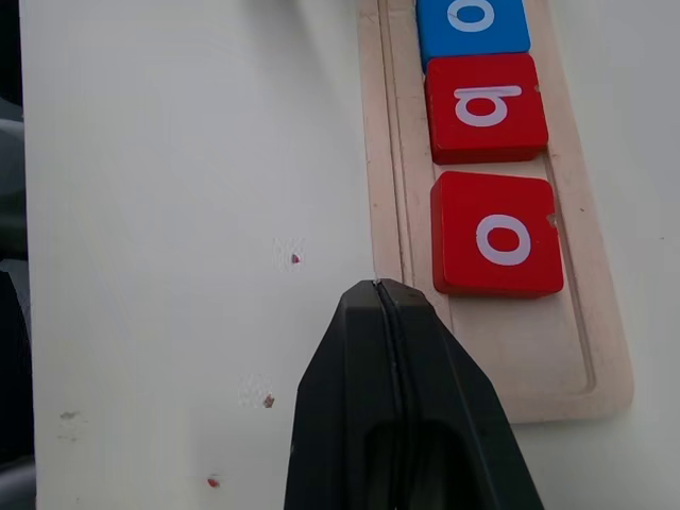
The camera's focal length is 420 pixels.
In this image, the depth of the spot at (221, 310) is roughly 13.0 cm.
The spot at (445, 295) appears at a camera distance of 11.7 cm.
The spot at (208, 407) is at a depth of 12.3 cm.
The 3D distance between the spot at (208, 407) and the spot at (590, 151) comes to 13.8 cm.
The range from the camera to the spot at (581, 106) is 13.1 cm.
Along the camera's viewing axis, the spot at (590, 151) is 12.7 cm out.
